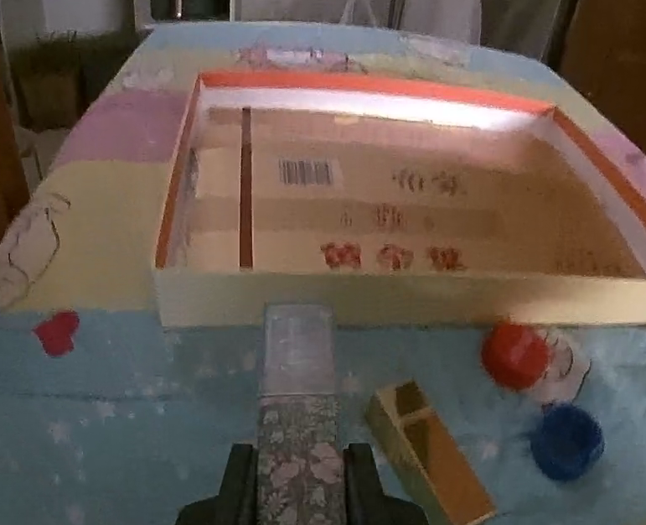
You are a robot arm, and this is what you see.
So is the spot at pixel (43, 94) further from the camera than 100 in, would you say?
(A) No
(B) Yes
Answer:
A
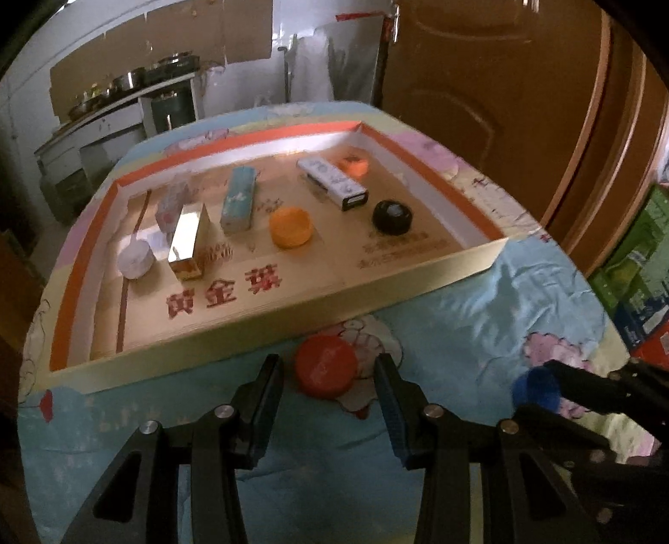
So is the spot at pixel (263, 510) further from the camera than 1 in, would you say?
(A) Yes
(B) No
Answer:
A
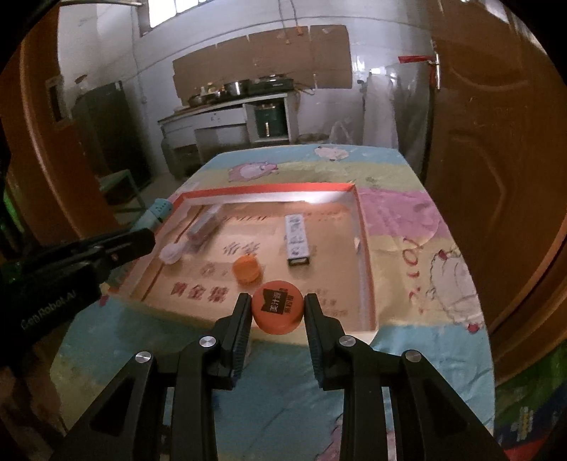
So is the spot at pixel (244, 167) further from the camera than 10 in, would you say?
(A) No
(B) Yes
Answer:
B
